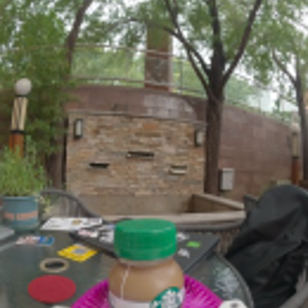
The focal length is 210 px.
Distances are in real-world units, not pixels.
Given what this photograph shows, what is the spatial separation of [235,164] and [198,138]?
50.55 inches

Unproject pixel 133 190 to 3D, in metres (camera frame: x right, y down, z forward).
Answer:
(-0.344, 0.622, 3.509)

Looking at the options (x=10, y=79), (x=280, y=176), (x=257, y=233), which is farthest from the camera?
(x=280, y=176)

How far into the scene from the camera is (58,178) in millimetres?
2900

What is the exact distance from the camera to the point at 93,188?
10.750ft

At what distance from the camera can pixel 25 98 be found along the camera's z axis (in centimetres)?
224.6

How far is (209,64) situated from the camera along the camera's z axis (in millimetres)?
3990

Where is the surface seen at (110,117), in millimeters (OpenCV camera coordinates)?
(-726, -639, 3430)

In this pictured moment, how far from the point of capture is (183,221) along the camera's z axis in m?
1.839

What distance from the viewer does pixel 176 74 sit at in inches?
161.86

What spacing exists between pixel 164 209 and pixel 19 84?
3.140m

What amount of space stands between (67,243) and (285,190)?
665mm

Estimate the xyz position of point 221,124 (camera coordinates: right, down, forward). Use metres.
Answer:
(1.477, -0.694, 4.394)

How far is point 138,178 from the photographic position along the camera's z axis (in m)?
3.553

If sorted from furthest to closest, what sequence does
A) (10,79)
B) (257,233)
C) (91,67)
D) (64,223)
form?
(91,67), (10,79), (64,223), (257,233)

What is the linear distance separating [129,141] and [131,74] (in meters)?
1.323

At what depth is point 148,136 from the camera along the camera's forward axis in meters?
3.653

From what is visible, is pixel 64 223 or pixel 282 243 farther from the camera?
pixel 64 223

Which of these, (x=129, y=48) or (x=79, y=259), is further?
(x=129, y=48)

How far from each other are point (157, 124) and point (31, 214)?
10.770 feet

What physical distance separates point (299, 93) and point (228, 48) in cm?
277.1

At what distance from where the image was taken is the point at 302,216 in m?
0.445

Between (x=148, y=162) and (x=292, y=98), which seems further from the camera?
(x=292, y=98)
